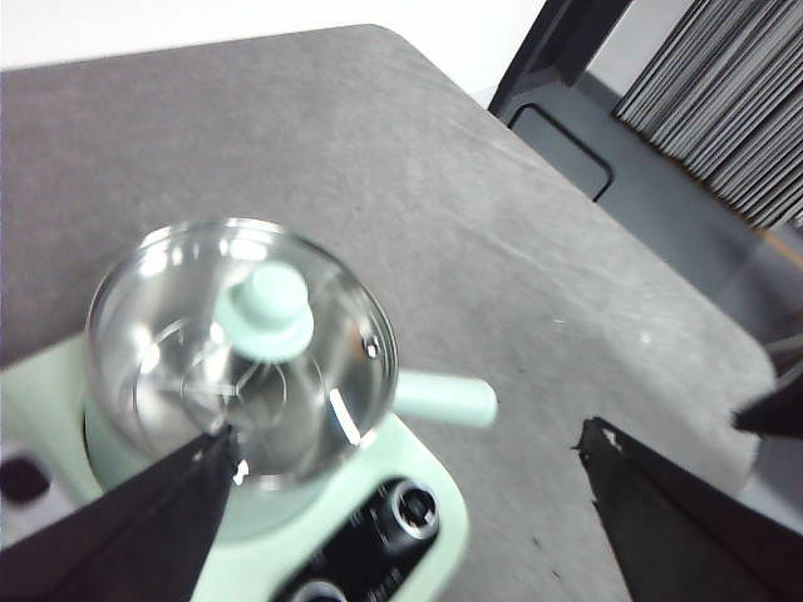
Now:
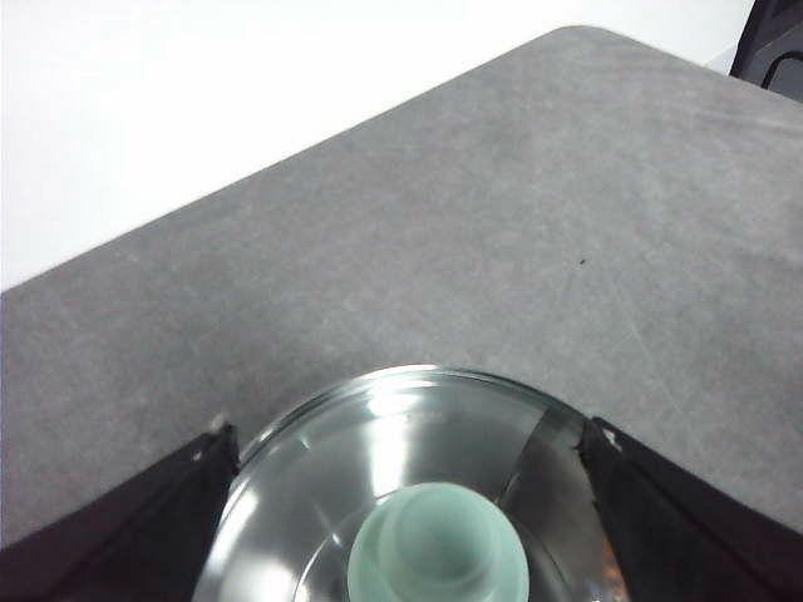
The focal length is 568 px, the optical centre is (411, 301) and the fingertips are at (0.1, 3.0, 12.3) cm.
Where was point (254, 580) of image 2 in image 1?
[135, 330]
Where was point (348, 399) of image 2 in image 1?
[215, 233]
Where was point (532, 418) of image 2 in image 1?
[331, 273]
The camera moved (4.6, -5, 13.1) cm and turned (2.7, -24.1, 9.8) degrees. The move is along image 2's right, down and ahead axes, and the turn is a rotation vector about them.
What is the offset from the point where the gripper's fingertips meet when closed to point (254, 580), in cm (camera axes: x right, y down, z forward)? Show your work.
Match in image 1: (135, 330)
Lens distortion: small
Corrected for the turn = (135, 330) rotated by (-2.7, 24.1, -9.8) degrees = (401, 376)
Disparity in y = 376 - 580 = -204 px
Pixels from centre = 376 - 301 = 75 px
Depth = (focal length × move down - pixels from centre × move ahead) / disparity = (568 × (-5) - 75 × 13.1) / (-204) = (-2840 - 982.5) / (-204) = -3822.5 / (-204) = 18.7 cm
Right of the camera = (x - centre x) × depth / focal length = (254 - 411) × 18.7 / 568 = -5.2 cm
Down from the camera = (y - centre y) × depth / focal length = (580 - 301) × 18.7 / 568 = 9.2 cm
Offset = (right, down, depth) - fingertips = (-5.2, 9.2, 18.7) - (0.1, 3.0, 12.3) = (-5.3, 6.2, 6.4) cm
Would closing now pinch that exact spot? no
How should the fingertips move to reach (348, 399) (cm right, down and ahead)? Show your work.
Match in image 1: (215, 233)
Lens distortion: small
Corrected for the turn = (215, 233) rotated by (-2.7, 24.1, -9.8) degrees = (455, 276)
Disparity in y = 276 - 399 = -123 px
Pixels from centre = 276 - 301 = -25 px
Depth = (focal length × move down - pixels from centre × move ahead) / disparity = (568 × (-5) - (-25) × 13.1) / (-123) = (-2840 - (-327.5)) / (-123) = -2512.5 / (-123) = 20.4 cm
Right of the camera = (x - centre x) × depth / focal length = (348 - 411) × 20.4 / 568 = -2.3 cm
Down from the camera = (y - centre y) × depth / focal length = (399 - 301) × 20.4 / 568 = 3.5 cm
Offset = (right, down, depth) - fingertips = (-2.3, 3.5, 20.4) - (0.1, 3.0, 12.3) = (-2.4, 0.5, 8.1) cm
Would closing now pinch that exact spot? no
